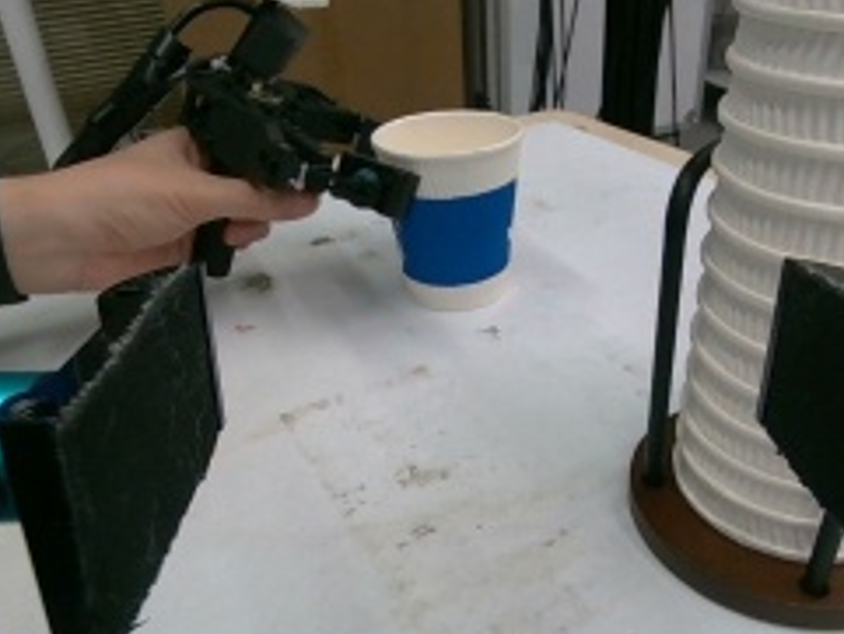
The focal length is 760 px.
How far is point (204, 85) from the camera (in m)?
0.372
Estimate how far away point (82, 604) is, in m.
0.072
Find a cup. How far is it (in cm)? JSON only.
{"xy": [460, 166], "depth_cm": 37.7}
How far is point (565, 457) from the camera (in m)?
0.313
